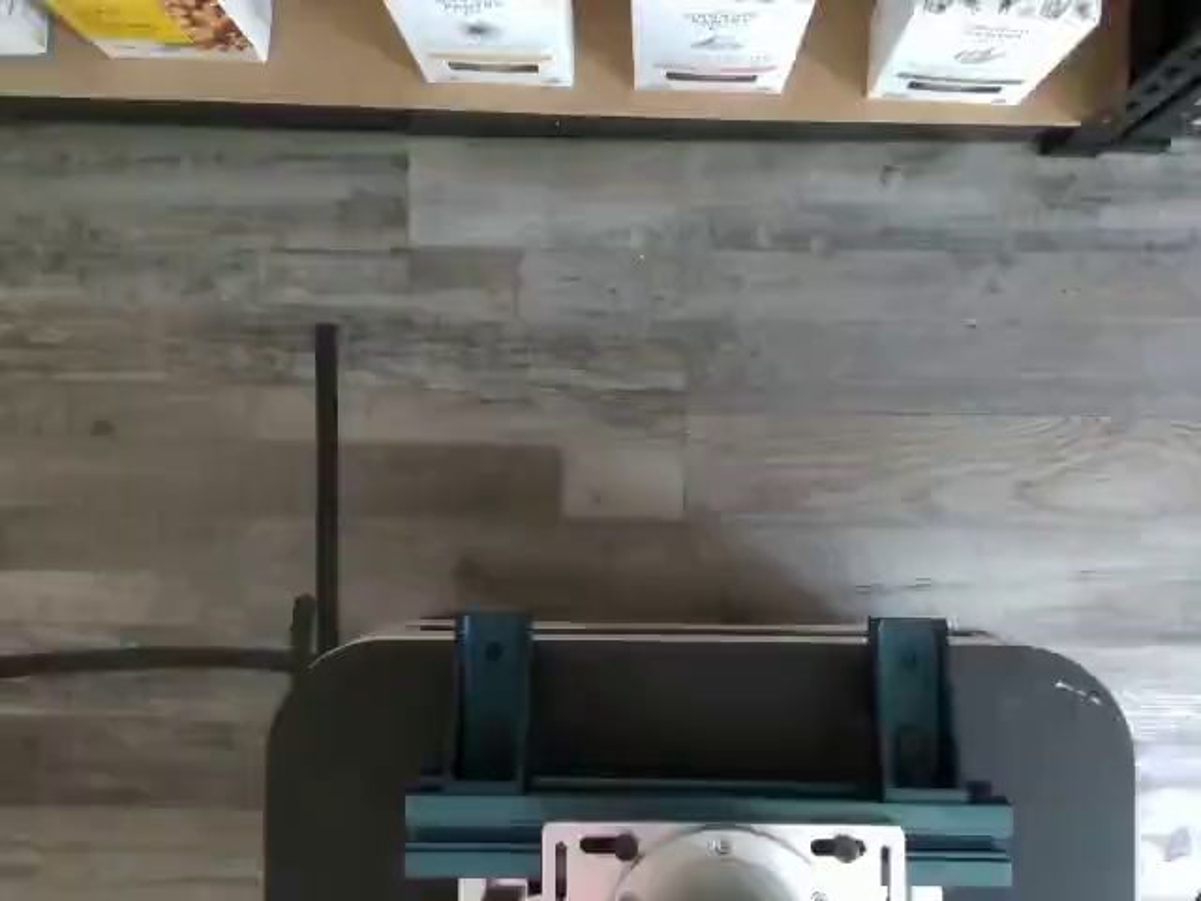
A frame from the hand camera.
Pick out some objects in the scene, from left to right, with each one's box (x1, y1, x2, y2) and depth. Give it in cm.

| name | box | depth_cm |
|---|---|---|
| white box | [632, 0, 816, 94] | 81.4 |
| white box | [869, 0, 1102, 105] | 79.9 |

